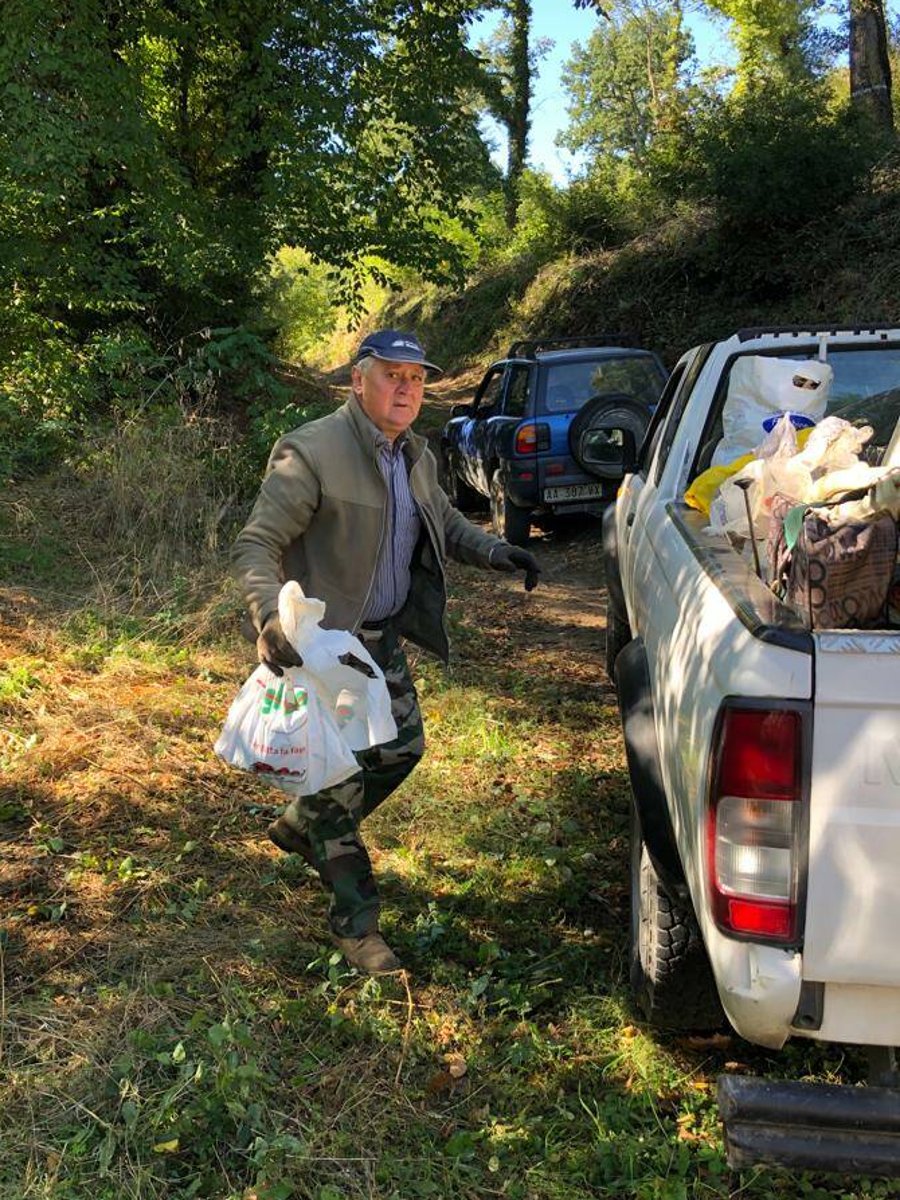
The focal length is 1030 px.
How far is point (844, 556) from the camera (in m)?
2.311
